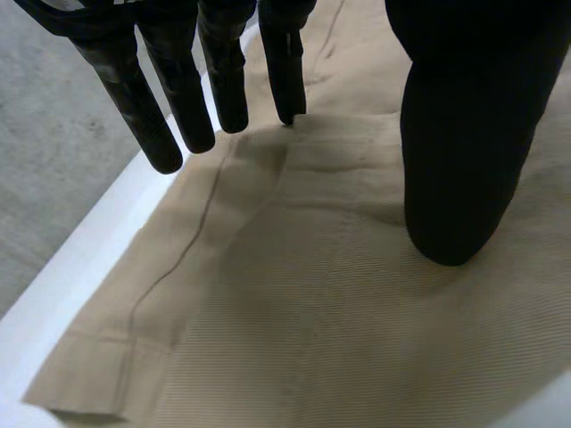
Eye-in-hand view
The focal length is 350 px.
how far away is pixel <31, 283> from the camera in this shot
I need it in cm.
44.5
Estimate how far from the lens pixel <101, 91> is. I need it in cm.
56.5
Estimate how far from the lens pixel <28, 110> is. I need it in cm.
48.0
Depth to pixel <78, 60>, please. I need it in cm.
54.5
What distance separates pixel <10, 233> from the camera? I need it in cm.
44.1
